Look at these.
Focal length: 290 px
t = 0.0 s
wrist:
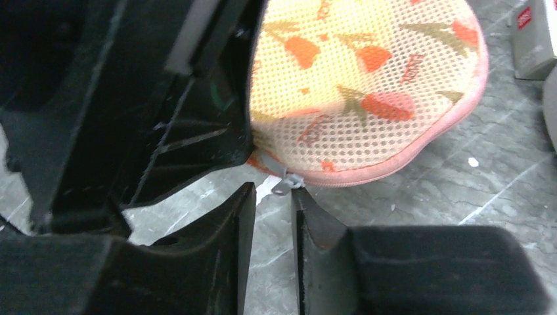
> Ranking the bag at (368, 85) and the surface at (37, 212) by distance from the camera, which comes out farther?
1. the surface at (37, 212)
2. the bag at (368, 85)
2.
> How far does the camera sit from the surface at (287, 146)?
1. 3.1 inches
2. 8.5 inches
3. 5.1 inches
3.
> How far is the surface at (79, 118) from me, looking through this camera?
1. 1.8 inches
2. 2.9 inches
1.
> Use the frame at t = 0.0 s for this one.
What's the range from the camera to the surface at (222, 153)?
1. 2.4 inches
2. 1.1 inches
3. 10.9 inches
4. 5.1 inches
4.
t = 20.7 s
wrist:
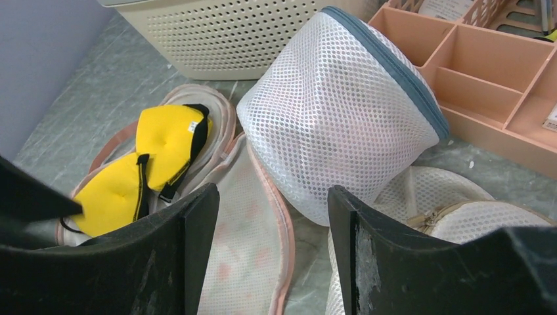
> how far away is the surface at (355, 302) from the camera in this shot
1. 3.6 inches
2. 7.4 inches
1.
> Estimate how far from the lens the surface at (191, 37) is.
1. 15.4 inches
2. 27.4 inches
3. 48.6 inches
1.
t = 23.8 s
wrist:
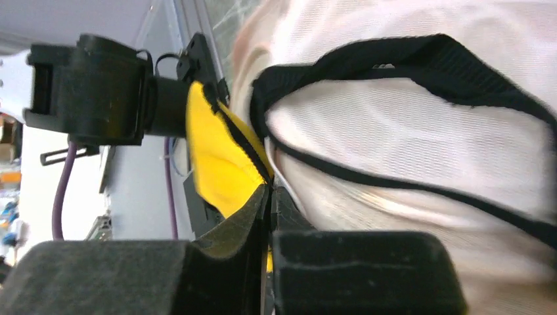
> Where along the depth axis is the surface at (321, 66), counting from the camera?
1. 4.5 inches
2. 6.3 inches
2.
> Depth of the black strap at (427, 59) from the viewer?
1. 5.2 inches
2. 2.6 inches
1.
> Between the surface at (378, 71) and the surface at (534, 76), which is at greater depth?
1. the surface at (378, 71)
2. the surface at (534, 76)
1.
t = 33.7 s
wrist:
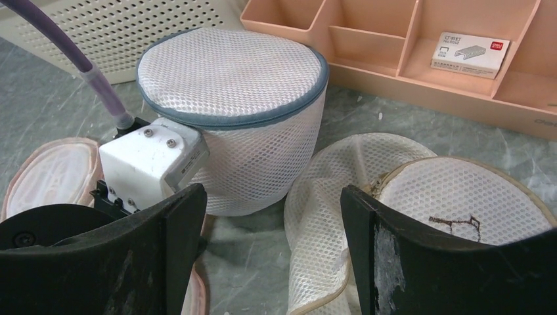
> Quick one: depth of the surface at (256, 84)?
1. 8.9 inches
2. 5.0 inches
1.
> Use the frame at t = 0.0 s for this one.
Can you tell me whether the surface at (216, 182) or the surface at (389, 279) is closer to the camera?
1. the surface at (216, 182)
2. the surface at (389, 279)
2.
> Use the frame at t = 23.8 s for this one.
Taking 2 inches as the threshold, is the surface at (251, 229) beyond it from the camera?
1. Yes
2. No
1.
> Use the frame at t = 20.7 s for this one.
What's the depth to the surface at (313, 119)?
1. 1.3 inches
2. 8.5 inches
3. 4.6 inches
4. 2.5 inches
2.
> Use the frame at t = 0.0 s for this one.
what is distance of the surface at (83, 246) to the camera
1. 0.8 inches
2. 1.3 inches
2.
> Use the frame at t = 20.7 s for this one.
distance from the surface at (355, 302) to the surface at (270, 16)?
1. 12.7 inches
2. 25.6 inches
1.
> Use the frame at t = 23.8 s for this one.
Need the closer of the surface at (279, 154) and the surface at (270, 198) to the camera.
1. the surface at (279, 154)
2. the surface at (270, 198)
2.
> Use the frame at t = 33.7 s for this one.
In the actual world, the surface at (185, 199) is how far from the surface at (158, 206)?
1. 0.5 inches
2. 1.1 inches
1.
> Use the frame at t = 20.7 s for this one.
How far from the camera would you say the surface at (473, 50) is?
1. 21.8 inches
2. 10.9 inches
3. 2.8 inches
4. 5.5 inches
2.
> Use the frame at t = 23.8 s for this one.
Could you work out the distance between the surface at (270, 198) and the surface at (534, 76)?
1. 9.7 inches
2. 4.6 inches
2.
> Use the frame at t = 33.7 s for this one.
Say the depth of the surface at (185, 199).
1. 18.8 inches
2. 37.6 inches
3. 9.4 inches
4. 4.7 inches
4.
